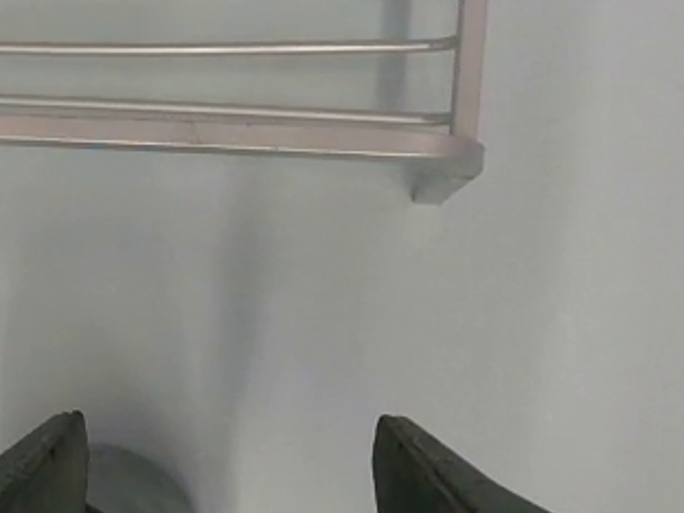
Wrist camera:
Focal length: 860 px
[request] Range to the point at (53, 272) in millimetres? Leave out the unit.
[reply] 308
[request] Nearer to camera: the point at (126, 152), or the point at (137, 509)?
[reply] point at (137, 509)
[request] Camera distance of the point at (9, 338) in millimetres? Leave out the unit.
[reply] 308
